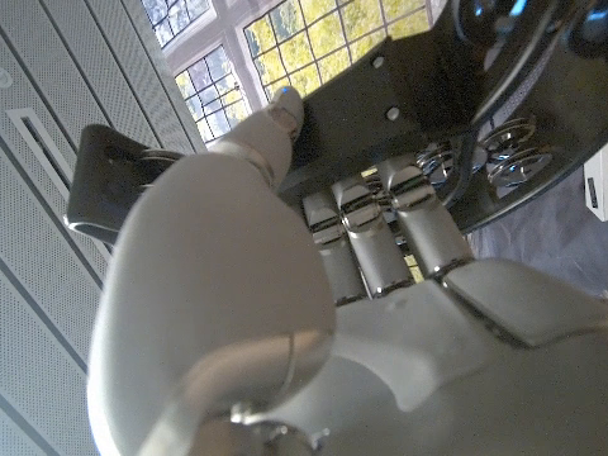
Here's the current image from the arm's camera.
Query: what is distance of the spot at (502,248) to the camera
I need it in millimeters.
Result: roughly 583 mm
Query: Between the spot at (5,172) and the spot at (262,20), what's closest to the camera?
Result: the spot at (262,20)
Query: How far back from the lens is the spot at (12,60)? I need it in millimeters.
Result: roughly 1001 mm
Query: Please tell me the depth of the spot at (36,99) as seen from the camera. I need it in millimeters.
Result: roughly 1038 mm
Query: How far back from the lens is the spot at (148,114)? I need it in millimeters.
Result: roughly 1432 mm
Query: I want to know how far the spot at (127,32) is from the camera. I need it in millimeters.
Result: roughly 1306 mm
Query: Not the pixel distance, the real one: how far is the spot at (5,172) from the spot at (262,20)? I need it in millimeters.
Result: roughly 970 mm
